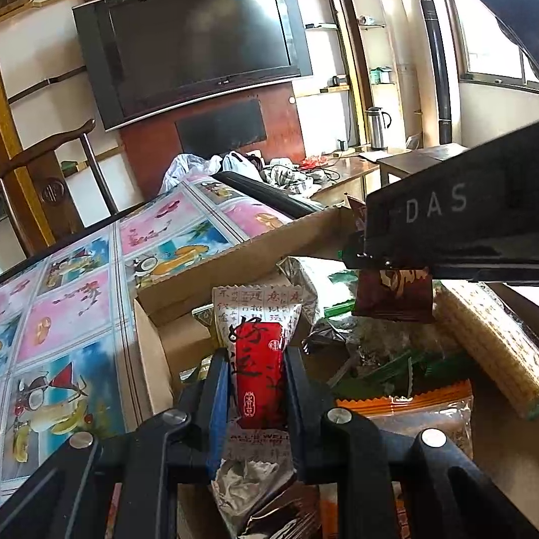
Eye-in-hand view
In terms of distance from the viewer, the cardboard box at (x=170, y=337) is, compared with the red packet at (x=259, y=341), farther.
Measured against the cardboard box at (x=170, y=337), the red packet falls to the right in the image.
